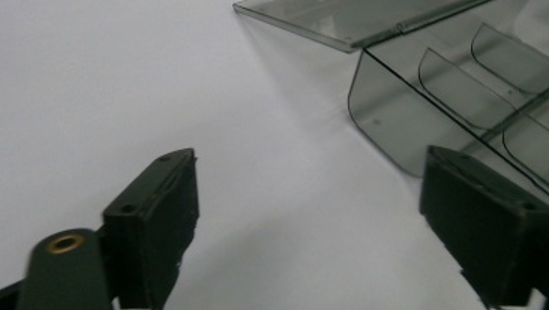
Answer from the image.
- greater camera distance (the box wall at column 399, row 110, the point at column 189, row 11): The point at column 189, row 11.
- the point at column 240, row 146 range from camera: 0.168 meters.
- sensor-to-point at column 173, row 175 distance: 0.083 meters.
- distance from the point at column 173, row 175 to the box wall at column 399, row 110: 0.110 meters.
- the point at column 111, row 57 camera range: 0.200 meters.
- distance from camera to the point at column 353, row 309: 0.126 meters.
